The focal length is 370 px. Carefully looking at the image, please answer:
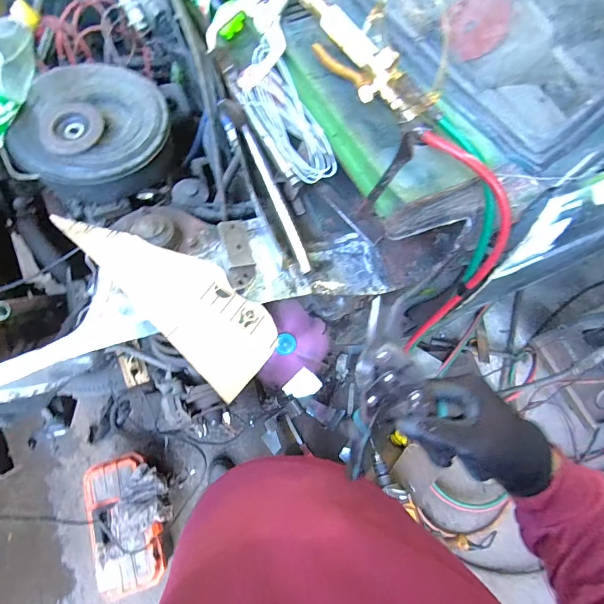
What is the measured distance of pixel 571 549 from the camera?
324 mm

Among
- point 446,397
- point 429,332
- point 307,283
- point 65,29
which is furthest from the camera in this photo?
point 429,332

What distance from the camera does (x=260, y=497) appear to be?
17.24 inches

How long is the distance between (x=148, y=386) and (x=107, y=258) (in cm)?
94.8

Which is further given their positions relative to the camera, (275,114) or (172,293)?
(275,114)

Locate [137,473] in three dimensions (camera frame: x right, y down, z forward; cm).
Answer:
(-54.0, 56.0, 114.3)

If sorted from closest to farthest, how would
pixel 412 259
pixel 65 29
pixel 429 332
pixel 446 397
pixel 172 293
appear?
pixel 446 397 → pixel 172 293 → pixel 412 259 → pixel 65 29 → pixel 429 332

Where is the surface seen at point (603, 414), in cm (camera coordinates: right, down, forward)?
(110.3, 41.8, 139.5)

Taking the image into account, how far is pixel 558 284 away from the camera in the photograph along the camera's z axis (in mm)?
1772

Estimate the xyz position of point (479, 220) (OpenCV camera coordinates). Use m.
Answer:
(0.262, -0.120, 0.567)

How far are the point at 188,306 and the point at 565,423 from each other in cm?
173.1

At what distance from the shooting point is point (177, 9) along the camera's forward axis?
660mm

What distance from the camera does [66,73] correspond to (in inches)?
24.69

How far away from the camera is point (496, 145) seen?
1.796 ft

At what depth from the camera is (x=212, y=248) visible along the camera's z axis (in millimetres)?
551

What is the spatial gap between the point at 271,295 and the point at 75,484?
1328 mm

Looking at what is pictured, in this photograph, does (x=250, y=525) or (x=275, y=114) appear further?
(x=275, y=114)

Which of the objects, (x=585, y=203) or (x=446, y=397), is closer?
(x=446, y=397)

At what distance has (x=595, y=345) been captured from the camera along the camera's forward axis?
1.331m

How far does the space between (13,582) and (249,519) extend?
4.744 ft

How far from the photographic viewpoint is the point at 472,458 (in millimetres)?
319

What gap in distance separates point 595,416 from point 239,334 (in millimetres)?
1555

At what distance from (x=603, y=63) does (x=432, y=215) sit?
0.267 metres
